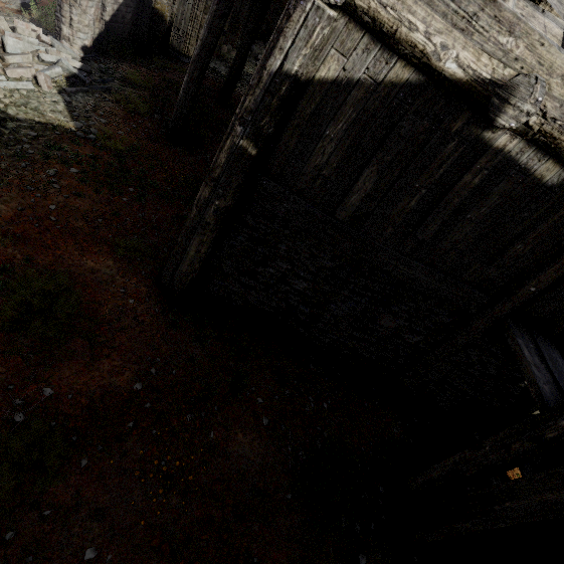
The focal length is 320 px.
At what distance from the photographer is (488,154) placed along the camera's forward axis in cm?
431

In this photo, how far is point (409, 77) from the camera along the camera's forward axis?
3.97 metres

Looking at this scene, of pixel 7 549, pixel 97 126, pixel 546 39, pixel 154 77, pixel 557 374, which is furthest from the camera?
pixel 154 77

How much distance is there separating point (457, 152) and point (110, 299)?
5.68 m

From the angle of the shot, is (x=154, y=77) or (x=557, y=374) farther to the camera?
(x=154, y=77)

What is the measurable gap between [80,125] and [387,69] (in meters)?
7.36

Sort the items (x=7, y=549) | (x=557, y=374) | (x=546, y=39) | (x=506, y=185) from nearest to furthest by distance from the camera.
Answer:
(x=7, y=549), (x=546, y=39), (x=506, y=185), (x=557, y=374)

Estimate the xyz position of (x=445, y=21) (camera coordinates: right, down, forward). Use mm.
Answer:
(1768, -2816, 3631)

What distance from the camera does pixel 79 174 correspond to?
683cm

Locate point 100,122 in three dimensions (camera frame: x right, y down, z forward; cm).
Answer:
(-471, -410, 832)

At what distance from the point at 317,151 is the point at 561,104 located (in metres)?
2.86

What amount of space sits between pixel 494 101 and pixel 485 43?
601 mm

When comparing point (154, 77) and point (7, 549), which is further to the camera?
point (154, 77)

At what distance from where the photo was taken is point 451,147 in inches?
170

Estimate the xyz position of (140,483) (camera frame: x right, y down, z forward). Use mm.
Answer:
(-1781, 2520, 3899)

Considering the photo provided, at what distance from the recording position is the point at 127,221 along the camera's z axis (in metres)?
6.62

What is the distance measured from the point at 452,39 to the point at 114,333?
581 cm

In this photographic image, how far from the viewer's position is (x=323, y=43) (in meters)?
3.90

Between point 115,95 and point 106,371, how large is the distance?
877 cm

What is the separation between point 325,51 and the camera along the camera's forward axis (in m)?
3.93

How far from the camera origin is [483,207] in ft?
15.5

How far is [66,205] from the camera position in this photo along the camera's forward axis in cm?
614
